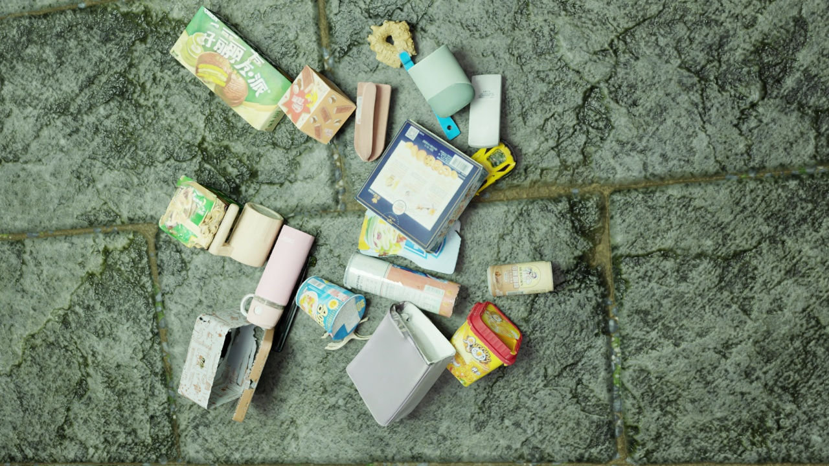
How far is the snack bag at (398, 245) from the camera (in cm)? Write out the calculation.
Opposite edges: (361, 228), (459, 248)
Actual span across the line of sight ≈ 19.1 cm
Apparent span = √((459 − 361)² + (248 − 228)²) = 100 px
Focal length ≈ 590 px
Distance = focal length × actual span / apparent span = 590 × 19.1 / 100 = 112.7 cm
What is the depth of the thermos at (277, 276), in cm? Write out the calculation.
Opposite edges: (301, 230), (252, 324)
Actual span across the line of sight ≈ 20.5 cm
Apparent span = √((301 − 252)² + (324 − 230)²) = 106 px
Distance = focal length × actual span / apparent span = 590 × 20.5 / 106 = 114.1 cm
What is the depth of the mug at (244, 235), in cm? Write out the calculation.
Opposite edges: (260, 204), (235, 259)
Actual span across the line of sight ≈ 11.8 cm
Apparent span = √((260 − 235)² + (259 − 204)²) = 60 px
Distance = focal length × actual span / apparent span = 590 × 11.8 / 60 = 116.0 cm
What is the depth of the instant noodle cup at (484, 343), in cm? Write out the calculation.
Opposite edges: (508, 318), (452, 374)
Actual span across the line of sight ≈ 14.7 cm
Apparent span = √((508 − 452)² + (374 − 318)²) = 79 px
Distance = focal length × actual span / apparent span = 590 × 14.7 / 79 = 109.8 cm
